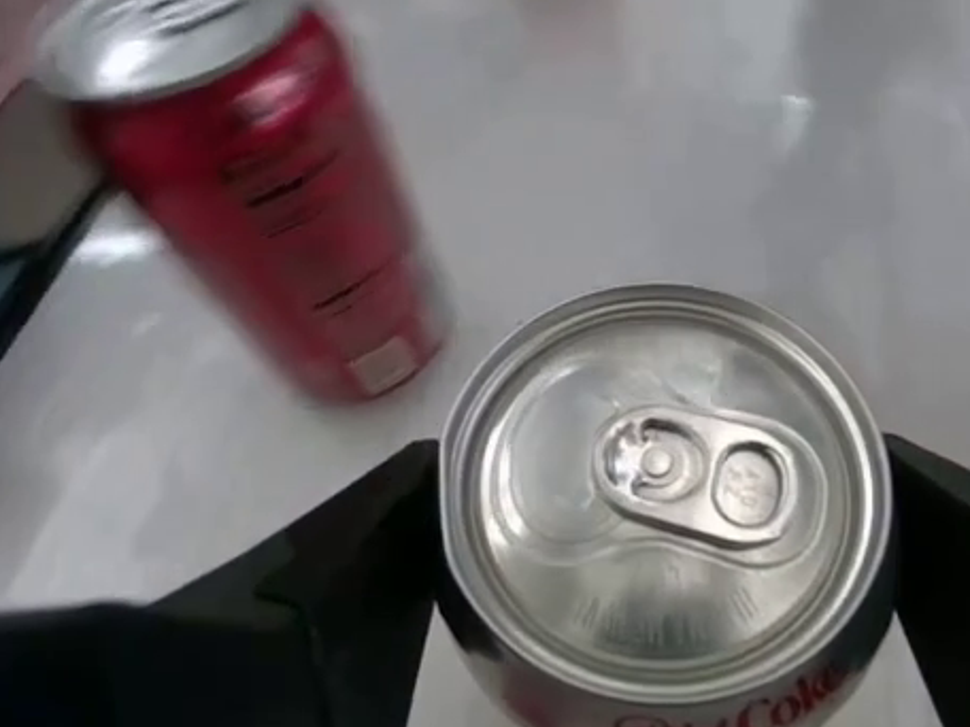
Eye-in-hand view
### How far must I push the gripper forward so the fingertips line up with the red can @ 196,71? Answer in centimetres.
4.6 centimetres in the pointing direction.

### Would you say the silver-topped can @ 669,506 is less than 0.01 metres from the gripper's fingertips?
nope

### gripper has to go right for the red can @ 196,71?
nope

